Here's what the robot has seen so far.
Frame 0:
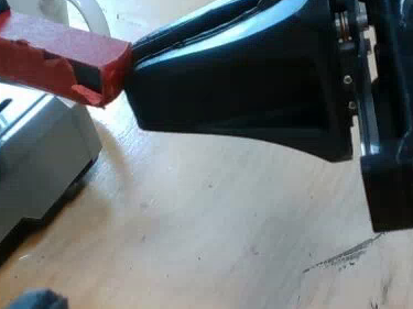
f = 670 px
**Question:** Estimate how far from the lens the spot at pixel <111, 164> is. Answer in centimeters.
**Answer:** Approximately 41.9 cm.

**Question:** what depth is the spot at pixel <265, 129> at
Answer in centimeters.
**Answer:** Maybe 20.6 cm.

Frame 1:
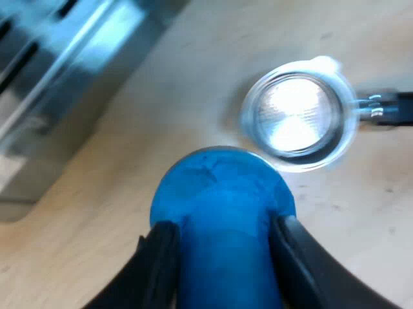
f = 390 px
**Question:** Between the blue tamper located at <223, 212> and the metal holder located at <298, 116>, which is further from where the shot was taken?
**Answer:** The metal holder, it's more distant.

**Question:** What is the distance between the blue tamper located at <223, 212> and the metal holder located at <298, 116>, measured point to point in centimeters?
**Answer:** They're about 13.0 cm apart.

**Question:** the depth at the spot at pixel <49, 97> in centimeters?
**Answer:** It's 18.8 cm away.

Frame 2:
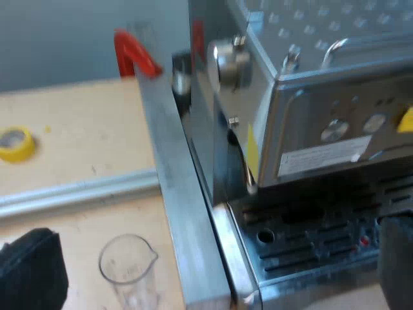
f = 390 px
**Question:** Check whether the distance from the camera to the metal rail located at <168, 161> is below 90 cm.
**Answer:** Yep

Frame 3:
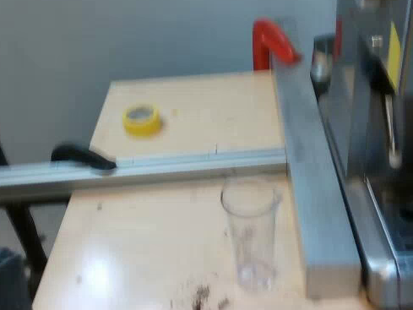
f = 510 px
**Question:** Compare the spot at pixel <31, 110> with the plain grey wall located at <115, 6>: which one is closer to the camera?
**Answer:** The nearer one is the plain grey wall located at <115, 6>.

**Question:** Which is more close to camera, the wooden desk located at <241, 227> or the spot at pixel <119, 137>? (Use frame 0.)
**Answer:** the wooden desk located at <241, 227>

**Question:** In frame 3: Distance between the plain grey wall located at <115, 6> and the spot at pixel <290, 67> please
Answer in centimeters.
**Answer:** I get 44.7 cm.

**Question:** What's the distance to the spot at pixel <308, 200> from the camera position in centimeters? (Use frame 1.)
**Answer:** Maybe 25.6 cm.

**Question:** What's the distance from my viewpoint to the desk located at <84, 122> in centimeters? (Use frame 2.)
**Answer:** About 67.2 cm.

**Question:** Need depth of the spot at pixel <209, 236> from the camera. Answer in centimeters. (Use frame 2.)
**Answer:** Looks like 47.2 cm.

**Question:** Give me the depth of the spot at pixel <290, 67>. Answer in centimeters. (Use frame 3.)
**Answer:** The camera is 77.8 cm from the spot at pixel <290, 67>.

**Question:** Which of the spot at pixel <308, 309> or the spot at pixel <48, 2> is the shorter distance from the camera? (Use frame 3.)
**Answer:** The spot at pixel <308, 309> sits closer.

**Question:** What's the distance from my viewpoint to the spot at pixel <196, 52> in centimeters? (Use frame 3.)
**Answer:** Estimated at 109.9 cm.

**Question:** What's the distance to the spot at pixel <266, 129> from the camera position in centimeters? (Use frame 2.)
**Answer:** 25.9 cm from the camera.

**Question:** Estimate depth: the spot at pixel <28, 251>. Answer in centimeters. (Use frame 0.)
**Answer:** That's 35.7 cm.

